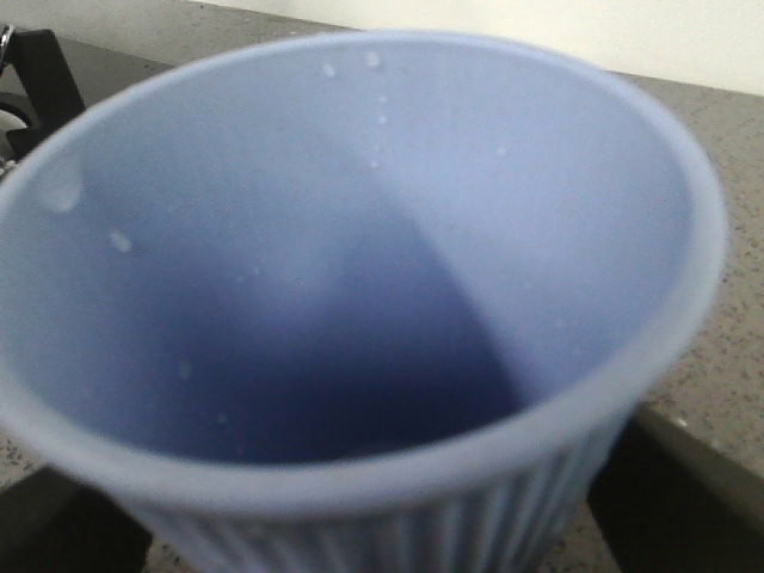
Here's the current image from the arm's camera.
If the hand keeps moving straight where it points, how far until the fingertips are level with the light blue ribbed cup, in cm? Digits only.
0.8

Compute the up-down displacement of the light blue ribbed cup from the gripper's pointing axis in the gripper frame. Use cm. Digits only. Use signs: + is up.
2.6

